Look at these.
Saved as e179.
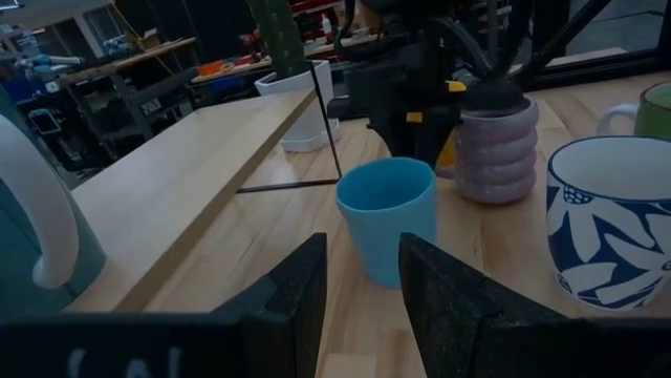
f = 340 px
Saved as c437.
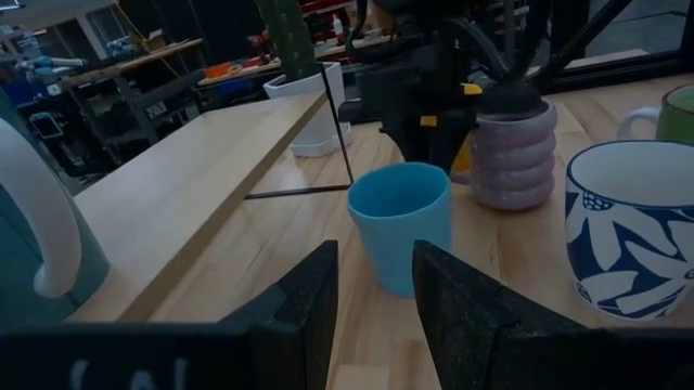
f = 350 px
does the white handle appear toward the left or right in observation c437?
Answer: left
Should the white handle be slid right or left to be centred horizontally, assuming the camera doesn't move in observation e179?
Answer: right
